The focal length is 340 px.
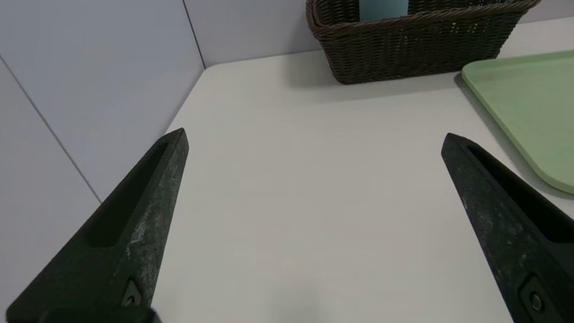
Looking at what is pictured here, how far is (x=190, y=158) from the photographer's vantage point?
441 mm

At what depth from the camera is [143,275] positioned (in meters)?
0.082

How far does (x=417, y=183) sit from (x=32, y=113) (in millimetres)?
356

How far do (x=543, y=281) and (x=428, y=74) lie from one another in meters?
0.478

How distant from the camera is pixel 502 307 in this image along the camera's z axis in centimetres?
22.8

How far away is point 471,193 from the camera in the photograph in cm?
10.4

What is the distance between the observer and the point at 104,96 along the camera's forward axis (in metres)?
0.387

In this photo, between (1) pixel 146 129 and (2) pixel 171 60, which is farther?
(2) pixel 171 60

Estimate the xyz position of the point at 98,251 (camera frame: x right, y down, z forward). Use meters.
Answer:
(-0.040, 0.019, 0.073)

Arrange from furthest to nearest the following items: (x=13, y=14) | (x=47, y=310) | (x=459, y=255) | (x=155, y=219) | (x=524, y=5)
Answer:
(x=524, y=5)
(x=13, y=14)
(x=459, y=255)
(x=155, y=219)
(x=47, y=310)

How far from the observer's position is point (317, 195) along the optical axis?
1.130ft

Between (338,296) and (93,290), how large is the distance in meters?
0.221

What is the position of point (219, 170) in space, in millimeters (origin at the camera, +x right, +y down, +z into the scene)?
(-80, 11, 409)

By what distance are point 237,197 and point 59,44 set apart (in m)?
0.230

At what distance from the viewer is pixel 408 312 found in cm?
23.8

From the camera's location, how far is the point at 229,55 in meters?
0.674

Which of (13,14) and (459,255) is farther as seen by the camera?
(13,14)

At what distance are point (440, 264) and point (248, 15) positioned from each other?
0.535 m

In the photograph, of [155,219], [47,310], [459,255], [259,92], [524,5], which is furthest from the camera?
[259,92]

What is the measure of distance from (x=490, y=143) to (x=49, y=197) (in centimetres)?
43.3

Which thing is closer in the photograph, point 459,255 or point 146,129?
point 459,255

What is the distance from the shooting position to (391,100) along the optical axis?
18.05 inches

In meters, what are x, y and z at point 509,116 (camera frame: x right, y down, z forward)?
(0.255, -0.051, 0.384)
